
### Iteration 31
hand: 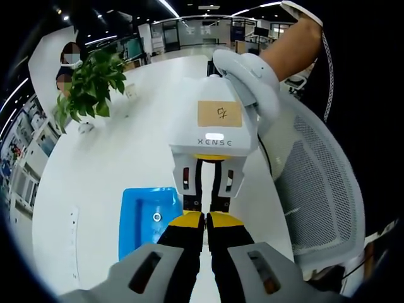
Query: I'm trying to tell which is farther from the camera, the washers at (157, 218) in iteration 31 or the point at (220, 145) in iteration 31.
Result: the washers at (157, 218) in iteration 31
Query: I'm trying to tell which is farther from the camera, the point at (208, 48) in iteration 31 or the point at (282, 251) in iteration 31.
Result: the point at (208, 48) in iteration 31

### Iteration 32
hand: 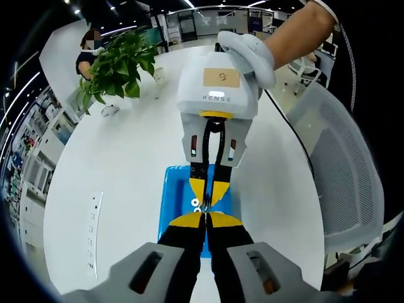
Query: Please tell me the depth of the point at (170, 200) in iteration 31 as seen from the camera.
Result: 26.9 cm
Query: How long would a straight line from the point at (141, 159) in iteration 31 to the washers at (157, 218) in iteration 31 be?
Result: 18.0 cm
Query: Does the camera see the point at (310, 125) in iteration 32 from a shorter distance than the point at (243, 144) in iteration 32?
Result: no
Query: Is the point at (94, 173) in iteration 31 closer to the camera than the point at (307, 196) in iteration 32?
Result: no
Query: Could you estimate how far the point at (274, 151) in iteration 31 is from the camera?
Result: 35.9 cm
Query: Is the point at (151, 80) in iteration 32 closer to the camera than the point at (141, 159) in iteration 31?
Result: no
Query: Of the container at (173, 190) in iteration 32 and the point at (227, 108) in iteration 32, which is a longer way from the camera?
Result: the container at (173, 190) in iteration 32
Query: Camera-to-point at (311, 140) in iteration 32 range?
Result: 30.9 cm
